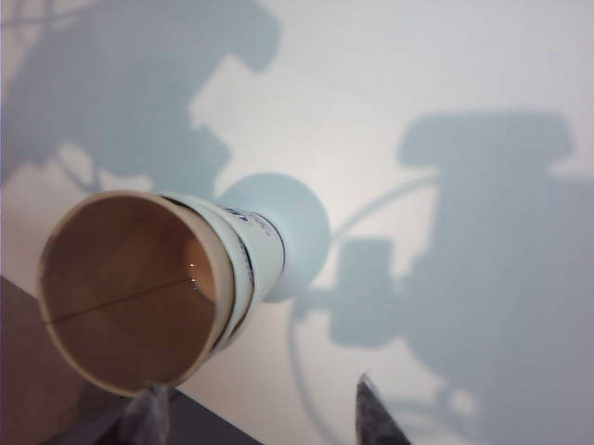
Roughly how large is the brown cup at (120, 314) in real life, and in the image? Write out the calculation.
Physical size ≈ 7.4 cm
Edges: (88, 379), (176, 204)
Size in the image = sqrt((176 - 88)^2 + (379 - 204)^2) = 196 px
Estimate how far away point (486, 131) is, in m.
0.237
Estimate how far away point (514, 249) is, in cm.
23.7
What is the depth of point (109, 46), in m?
0.287
